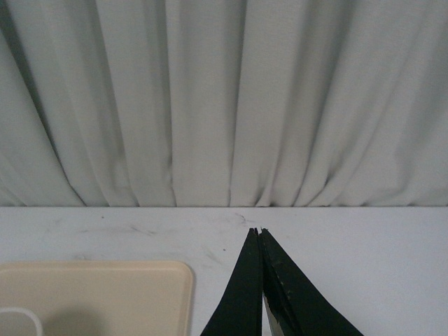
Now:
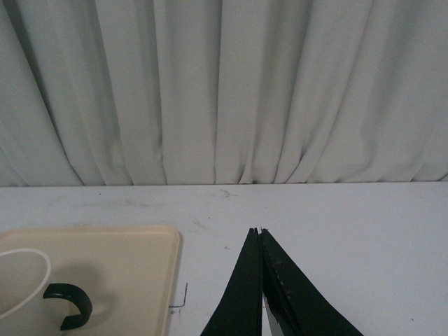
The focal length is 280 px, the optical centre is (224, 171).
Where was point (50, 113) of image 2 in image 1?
[47, 130]
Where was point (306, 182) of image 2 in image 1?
[329, 205]
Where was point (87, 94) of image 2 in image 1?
[88, 111]
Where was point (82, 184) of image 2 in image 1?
[84, 204]
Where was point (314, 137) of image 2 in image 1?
[344, 160]
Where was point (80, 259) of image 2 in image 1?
[80, 301]
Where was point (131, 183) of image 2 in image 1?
[137, 205]
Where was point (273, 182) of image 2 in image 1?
[293, 205]
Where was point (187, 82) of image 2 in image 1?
[203, 99]
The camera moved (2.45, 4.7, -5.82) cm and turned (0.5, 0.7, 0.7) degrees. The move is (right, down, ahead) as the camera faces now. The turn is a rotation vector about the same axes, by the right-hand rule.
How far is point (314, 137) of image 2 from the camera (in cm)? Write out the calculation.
In image 1: (344, 160)
Lens distortion: small
Corrected for the turn = (344, 160) rotated by (-0.5, -0.7, -0.7) degrees = (340, 161)
Shift in x = 340 - 314 = 26 px
Pixels from centre = 340 - 224 = 116 px
Depth = (focal length * move right - pixels from centre * move ahead) / shift = (280 * 2.45 - 116 * (-5.82)) / 26 = (686 - (-675.12)) / 26 = 1361.12 / 26 = 52.4 cm
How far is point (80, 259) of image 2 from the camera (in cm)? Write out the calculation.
In image 1: (80, 301)
Lens distortion: small
Corrected for the turn = (80, 301) rotated by (-0.5, -0.7, -0.7) degrees = (77, 307)
Shift in y = 307 - 259 = 48 px
Pixels from centre = 307 - 171 = 136 px
Depth = (focal length * move down - pixels from centre * move ahead) / shift = (280 * 4.7 - 136 * (-5.82)) / 48 = (1316 - (-791.52)) / 48 = 2107.52 / 48 = 43.9 cm
